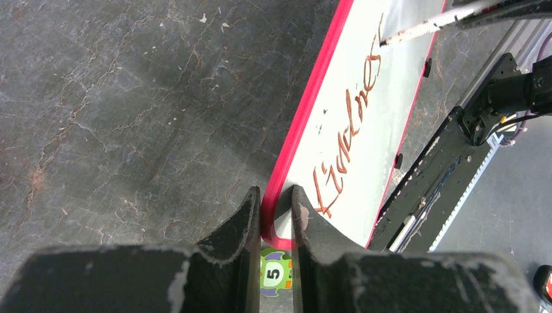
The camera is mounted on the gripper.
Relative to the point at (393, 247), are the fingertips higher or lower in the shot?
higher

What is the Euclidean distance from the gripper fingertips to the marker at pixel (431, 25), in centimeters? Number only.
15.7

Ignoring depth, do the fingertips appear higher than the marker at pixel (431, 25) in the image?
no

